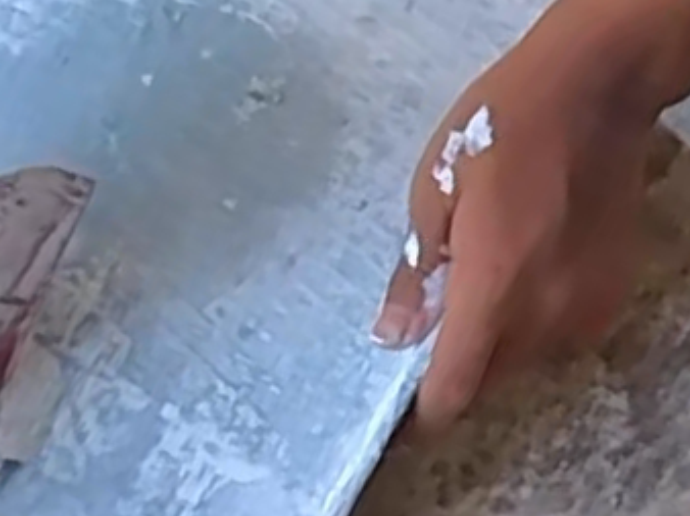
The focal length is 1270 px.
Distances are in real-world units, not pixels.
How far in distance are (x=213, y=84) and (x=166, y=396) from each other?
0.437 ft

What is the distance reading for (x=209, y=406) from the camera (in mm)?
467

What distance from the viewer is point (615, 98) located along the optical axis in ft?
1.405

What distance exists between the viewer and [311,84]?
1.702ft

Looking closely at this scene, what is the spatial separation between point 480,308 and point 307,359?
0.265 ft

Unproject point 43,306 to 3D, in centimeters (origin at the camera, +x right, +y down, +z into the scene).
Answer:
(-11.4, 1.8, 48.1)

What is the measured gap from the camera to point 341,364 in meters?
0.474

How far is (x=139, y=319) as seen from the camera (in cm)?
48.1

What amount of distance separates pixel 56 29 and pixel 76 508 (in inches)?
7.73

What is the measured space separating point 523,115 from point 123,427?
0.186 meters

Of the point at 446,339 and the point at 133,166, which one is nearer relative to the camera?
the point at 446,339

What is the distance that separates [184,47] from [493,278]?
0.181 meters

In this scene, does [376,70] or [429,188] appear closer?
[429,188]

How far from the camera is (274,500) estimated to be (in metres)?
0.458

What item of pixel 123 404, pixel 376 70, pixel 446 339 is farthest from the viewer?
pixel 376 70

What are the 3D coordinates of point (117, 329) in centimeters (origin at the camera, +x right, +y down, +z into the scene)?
(-8.6, 2.7, 48.0)

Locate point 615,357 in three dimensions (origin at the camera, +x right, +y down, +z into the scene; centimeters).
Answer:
(10.6, 3.9, 49.4)

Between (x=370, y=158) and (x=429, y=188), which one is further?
(x=370, y=158)

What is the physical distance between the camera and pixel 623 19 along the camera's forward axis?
0.413m

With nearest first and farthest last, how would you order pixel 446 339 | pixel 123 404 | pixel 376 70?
pixel 446 339, pixel 123 404, pixel 376 70

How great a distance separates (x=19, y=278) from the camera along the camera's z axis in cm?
46.3

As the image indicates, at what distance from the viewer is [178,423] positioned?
0.466 metres
